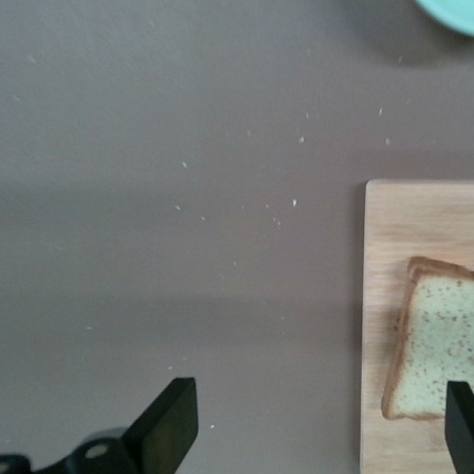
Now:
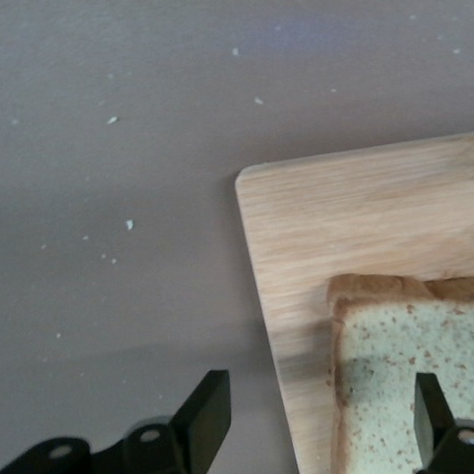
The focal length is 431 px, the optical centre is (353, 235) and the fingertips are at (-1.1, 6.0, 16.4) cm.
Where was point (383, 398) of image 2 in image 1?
[431, 340]
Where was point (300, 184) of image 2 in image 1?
[405, 195]
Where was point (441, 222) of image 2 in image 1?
out of view
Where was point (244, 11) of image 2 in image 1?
[390, 90]
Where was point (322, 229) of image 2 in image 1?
[412, 225]
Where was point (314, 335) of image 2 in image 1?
[393, 293]
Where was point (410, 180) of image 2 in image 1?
[472, 204]
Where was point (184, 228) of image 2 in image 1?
[326, 210]
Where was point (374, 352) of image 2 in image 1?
[431, 307]
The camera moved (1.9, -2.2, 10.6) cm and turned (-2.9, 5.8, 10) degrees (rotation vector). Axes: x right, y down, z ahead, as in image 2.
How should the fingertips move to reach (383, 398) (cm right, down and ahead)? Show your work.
In image 1: (431, 340)
Lens distortion: small
With the camera's turn undone = (431, 340) rotated by (2.9, -5.8, -10) degrees = (401, 305)
Parallax in y = 305 - 398 = -93 px
Pixels from centre = 305 - 235 = 70 px
Depth = (focal length * move down - pixels from centre * move ahead) / parallax = (431 * (-2.2) - 70 * 10.6) / (-93) = (-948.2 - 742) / (-93) = -1690.2 / (-93) = 18.2 cm
Right of the camera = (x - centre x) * depth / focal length = (383 - 353) * 18.2 / 431 = 1.3 cm
Down from the camera = (y - centre y) * depth / focal length = (398 - 235) * 18.2 / 431 = 6.9 cm
Offset = (right, down, depth) - fingertips = (1.3, 6.9, 18.2) - (-1.1, 6.0, 16.4) = (2.4, 0.9, 1.8) cm
Between the fingers? no
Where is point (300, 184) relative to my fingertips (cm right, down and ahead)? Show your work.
In image 1: (405, 195)
Lens distortion: small
With the camera's turn undone = (405, 195) rotated by (2.9, -5.8, -10) degrees = (352, 169)
Parallax in x = 352 - 300 = 52 px
Pixels from centre = 352 - 353 = -1 px
Depth = (focal length * move right - pixels from centre * move ahead) / parallax = (431 * 1.9 - (-1) * 10.6) / 52 = (818.9 - (-10.6)) / 52 = 829.5 / 52 = 16.0 cm
Right of the camera = (x - centre x) * depth / focal length = (300 - 353) * 16.0 / 431 = -2.0 cm
Down from the camera = (y - centre y) * depth / focal length = (184 - 235) * 16.0 / 431 = -1.9 cm
Offset = (right, down, depth) - fingertips = (-2.0, -1.9, 16.0) - (-1.1, 6.0, 16.4) = (-0.9, -7.9, -0.4) cm
Between the fingers? no
